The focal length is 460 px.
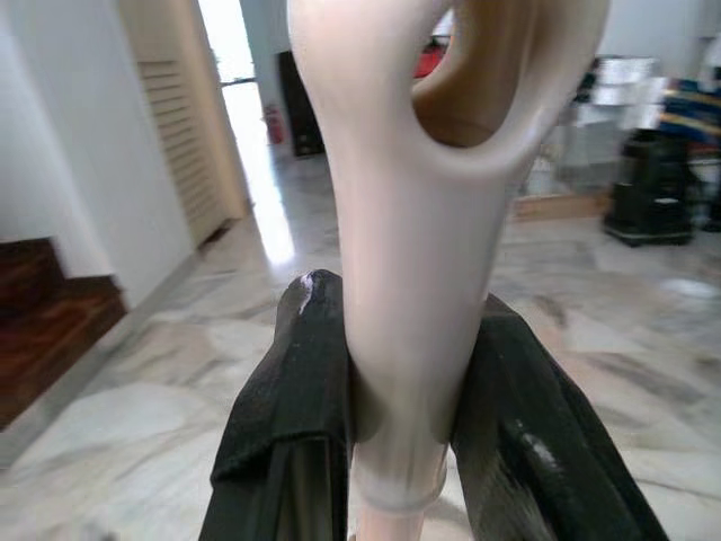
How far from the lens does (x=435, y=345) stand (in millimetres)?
64

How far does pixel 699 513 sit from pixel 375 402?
104.5cm

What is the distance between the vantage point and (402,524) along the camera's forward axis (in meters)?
0.10

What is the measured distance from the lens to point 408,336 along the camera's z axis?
63 mm

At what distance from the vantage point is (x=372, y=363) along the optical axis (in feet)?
0.22

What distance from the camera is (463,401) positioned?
7.3 centimetres

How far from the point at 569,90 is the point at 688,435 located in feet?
3.65

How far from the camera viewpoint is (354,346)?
0.07 m

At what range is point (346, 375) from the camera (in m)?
0.07

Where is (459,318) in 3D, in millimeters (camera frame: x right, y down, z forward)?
(13, 7, 63)

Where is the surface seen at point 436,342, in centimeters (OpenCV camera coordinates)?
(1.1, 1.0, 6.4)

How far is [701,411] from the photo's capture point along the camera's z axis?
0.94 metres

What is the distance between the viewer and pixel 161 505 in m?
0.93

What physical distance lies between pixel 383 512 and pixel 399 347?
0.184 ft

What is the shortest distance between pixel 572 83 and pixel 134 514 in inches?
44.31

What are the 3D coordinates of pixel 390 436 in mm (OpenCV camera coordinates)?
(5, 29, 78)
